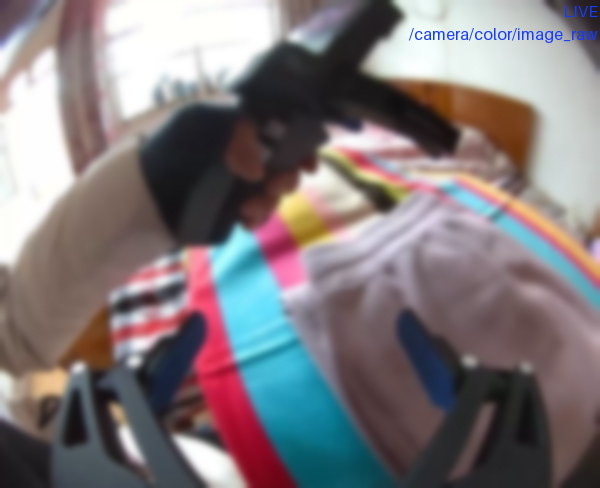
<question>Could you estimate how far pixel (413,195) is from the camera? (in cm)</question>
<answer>24.8 cm</answer>
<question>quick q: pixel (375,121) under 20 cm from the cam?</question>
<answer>Yep</answer>
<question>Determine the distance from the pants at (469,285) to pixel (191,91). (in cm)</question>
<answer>255.3 cm</answer>
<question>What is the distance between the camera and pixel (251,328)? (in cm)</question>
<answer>21.0 cm</answer>
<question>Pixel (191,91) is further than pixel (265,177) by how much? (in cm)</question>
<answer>159.0 cm</answer>
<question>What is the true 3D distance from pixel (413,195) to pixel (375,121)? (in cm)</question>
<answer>17.4 cm</answer>
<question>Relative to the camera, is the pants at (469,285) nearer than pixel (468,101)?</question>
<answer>Yep</answer>
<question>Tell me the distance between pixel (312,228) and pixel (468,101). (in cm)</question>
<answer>158.8 cm</answer>
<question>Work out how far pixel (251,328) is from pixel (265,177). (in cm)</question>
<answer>14.5 cm</answer>
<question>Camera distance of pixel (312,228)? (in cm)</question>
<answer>30.2 cm</answer>
